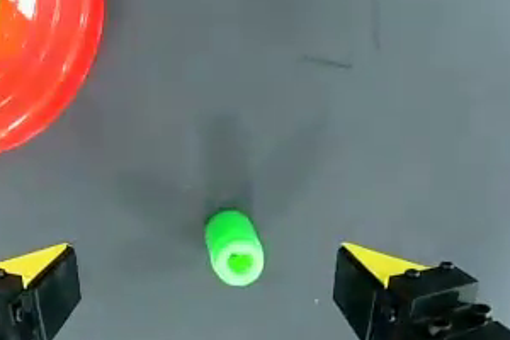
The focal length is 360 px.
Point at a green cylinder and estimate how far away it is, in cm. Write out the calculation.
Position in the image: (233, 245)
Endpoints: (210, 254), (259, 242)
Apparent size = √((259 - 210)² + (254 - 242)²) = 50 px
True size ≈ 2.4 cm
Depth = focal length · true size / apparent size = 360 · 2.4 / 50 = 17.3 cm
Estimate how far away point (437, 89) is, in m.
0.223
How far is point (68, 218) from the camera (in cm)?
20.2
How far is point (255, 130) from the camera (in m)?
0.212
